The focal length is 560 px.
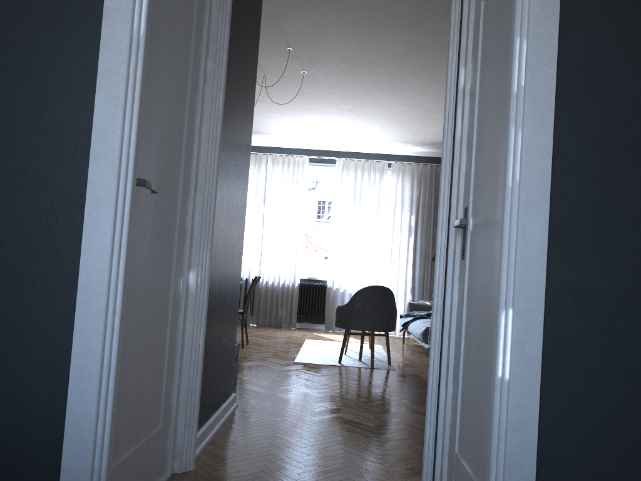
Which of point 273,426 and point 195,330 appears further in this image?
point 273,426

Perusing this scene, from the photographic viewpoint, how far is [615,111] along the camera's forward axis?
1.42 m

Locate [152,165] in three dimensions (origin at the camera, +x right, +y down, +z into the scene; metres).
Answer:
(-0.57, -0.28, 1.88)

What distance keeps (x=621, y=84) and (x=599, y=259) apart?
453 mm

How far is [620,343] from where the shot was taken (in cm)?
139

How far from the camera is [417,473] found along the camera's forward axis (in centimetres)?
252

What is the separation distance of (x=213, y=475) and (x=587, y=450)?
4.96 ft

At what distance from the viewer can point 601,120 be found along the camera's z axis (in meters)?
1.42

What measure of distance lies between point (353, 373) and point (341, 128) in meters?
4.10

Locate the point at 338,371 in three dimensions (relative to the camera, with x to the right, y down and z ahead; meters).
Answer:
(0.16, 1.12, 5.11)

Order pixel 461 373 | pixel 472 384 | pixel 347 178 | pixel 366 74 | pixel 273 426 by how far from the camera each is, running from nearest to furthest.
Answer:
pixel 472 384 < pixel 461 373 < pixel 273 426 < pixel 366 74 < pixel 347 178

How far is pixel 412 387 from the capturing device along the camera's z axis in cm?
455

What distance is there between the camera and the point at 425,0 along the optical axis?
13.8 feet

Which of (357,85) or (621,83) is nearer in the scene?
(621,83)

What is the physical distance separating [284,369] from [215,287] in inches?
91.6

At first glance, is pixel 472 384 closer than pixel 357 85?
Yes

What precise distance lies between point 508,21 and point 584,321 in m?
1.02

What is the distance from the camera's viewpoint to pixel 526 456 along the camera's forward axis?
136cm

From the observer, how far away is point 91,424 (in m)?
1.40

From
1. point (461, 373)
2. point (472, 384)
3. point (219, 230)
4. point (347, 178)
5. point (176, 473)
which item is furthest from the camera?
point (347, 178)

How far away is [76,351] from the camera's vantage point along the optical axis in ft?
4.62

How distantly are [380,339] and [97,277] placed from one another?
6942mm

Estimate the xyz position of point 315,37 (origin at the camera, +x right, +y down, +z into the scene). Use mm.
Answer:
(-48, -1910, 5000)
